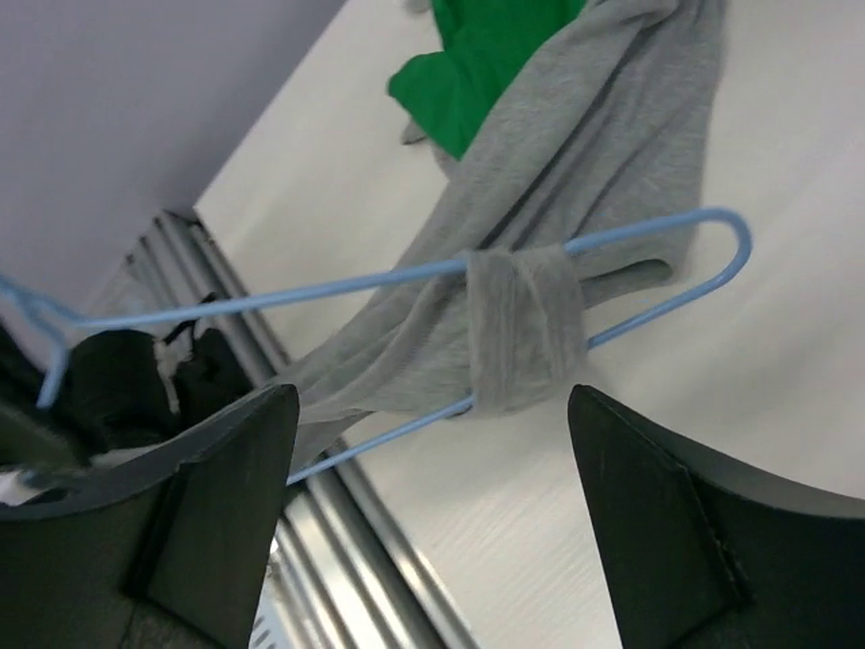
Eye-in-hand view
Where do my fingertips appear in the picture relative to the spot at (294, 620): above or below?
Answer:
above
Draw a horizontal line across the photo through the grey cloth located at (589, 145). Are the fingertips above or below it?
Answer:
below
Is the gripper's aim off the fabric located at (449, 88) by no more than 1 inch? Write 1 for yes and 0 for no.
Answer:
0
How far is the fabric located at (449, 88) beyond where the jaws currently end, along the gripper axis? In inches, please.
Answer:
12.3
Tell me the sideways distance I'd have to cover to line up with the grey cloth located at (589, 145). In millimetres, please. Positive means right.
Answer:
103
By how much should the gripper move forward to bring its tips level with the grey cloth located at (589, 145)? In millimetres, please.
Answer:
234
